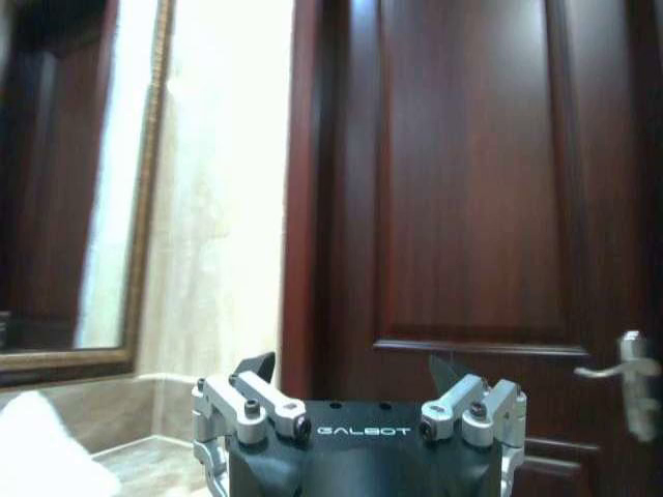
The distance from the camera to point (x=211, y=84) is 956mm.
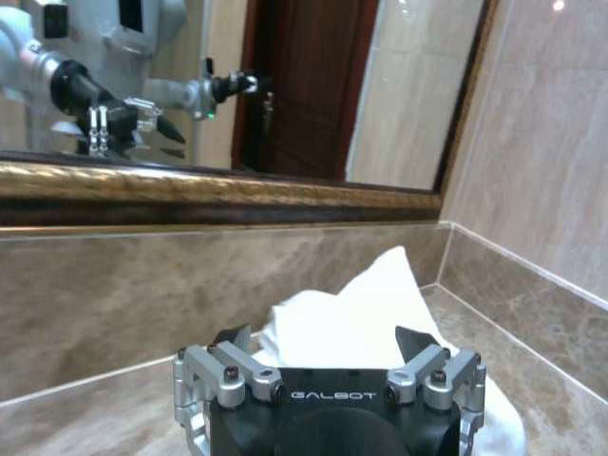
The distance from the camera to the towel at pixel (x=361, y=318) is 394mm.
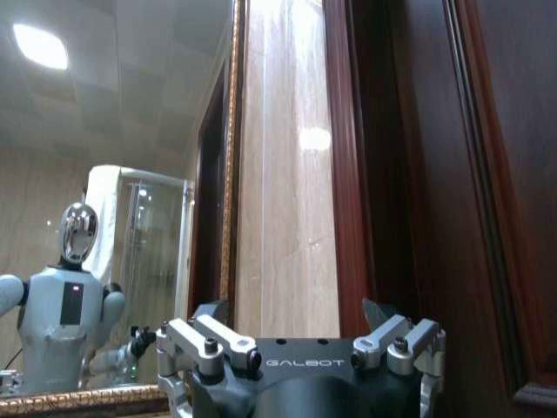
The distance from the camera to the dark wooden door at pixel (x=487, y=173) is 408mm.
